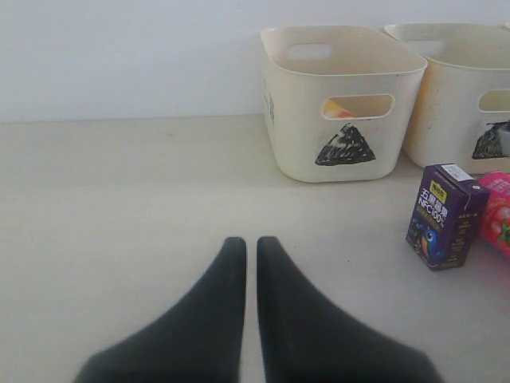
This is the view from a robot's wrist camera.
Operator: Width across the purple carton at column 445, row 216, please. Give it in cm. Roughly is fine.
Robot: 6 cm
